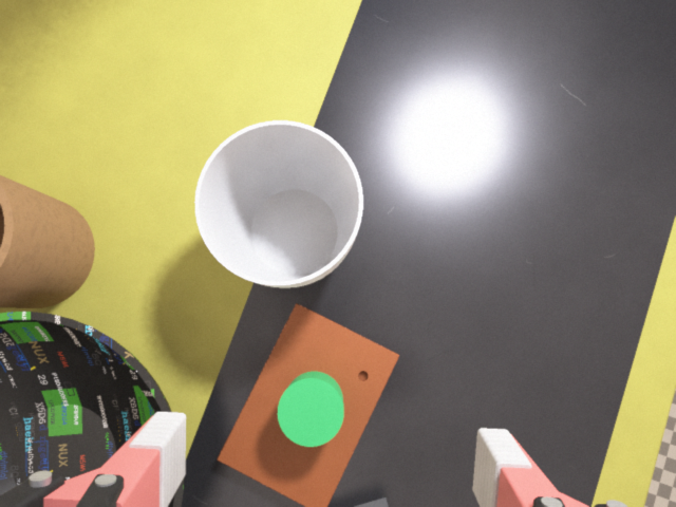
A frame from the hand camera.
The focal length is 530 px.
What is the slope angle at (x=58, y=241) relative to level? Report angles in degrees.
90°

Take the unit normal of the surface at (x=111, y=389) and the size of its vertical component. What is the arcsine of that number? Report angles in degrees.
53°

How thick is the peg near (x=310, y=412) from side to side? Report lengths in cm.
3.5 cm

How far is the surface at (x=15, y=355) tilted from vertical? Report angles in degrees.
46°

